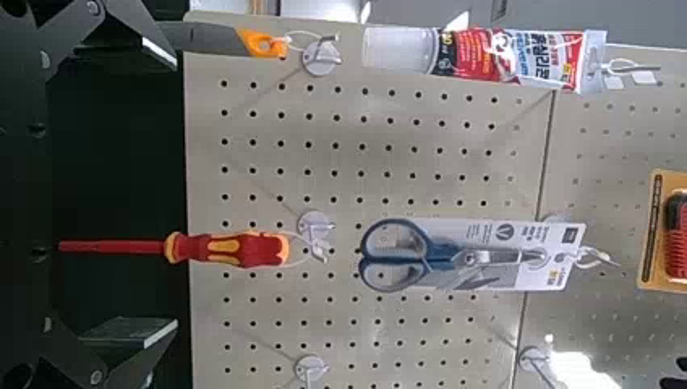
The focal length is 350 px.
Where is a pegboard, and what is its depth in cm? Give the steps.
Location: (365, 145)
Edge pixels: (188, 200), (537, 200)
Apparent size = 537 - 188 = 349 px
Real size ≈ 39.3 cm
Depth = focal length * real size / apparent size = 350 * 39.3 / 349 = 39.4 cm
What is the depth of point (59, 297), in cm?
38.1
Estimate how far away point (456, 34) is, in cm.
28.0
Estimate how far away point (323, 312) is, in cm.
40.6
